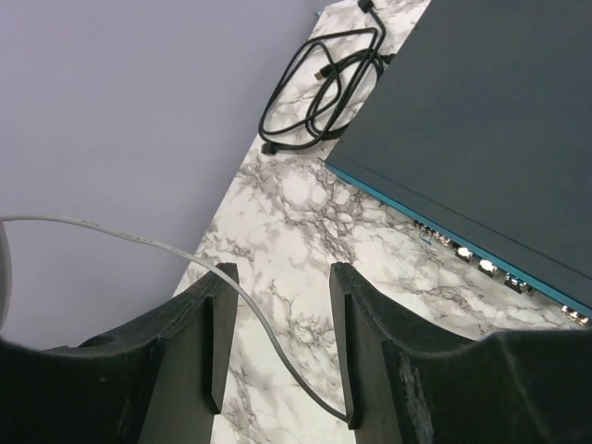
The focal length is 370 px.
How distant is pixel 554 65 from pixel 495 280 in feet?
0.577

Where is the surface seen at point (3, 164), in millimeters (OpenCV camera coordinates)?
(-429, -84, 533)

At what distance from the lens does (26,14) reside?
508mm

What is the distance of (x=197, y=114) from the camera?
0.669m

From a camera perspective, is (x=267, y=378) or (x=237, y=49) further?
(x=237, y=49)

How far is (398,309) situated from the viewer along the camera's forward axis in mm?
93

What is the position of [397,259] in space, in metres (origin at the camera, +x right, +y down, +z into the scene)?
(0.103, 0.038, 0.370)

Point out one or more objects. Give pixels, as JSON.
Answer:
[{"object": "coiled black cord", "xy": [320, 87]}]

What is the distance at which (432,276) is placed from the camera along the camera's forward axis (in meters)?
0.336

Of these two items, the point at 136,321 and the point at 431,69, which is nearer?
the point at 136,321

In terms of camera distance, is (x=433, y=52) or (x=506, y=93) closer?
(x=506, y=93)

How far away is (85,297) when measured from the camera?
0.641 m

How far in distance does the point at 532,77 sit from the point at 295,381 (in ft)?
1.209

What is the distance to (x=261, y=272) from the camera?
1.713ft

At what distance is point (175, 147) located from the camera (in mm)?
662

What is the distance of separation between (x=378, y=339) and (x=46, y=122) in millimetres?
641

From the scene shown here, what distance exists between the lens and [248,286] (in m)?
0.531

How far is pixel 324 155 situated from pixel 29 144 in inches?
17.34
